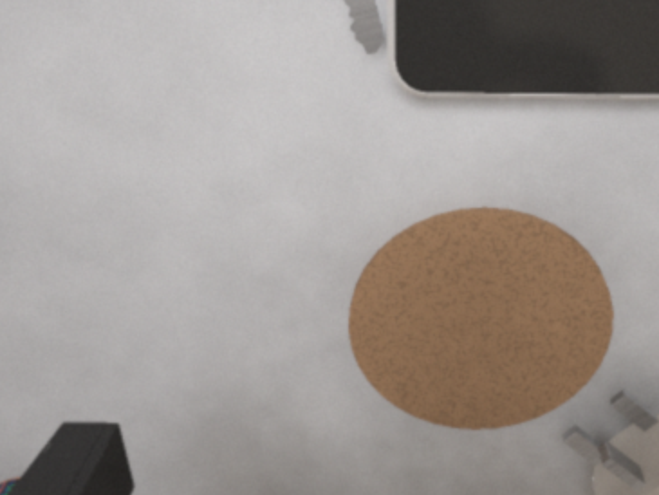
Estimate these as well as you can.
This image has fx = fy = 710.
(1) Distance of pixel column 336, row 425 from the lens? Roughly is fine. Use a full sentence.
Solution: Relative to the camera, pixel column 336, row 425 sits at a depth of 26 centimeters.
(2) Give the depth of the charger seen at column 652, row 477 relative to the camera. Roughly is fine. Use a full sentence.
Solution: The photo places the charger seen at column 652, row 477 at a depth of 22 centimeters.
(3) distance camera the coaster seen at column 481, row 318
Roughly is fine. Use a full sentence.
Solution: The photo places the coaster seen at column 481, row 318 at a depth of 22 centimeters.
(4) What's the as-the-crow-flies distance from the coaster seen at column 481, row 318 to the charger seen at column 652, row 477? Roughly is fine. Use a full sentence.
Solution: Going straight from the coaster seen at column 481, row 318 to the charger seen at column 652, row 477 covers 8 centimeters.
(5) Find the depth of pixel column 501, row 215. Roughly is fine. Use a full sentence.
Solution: From where the picture was taken, pixel column 501, row 215 is about 20 centimeters away.
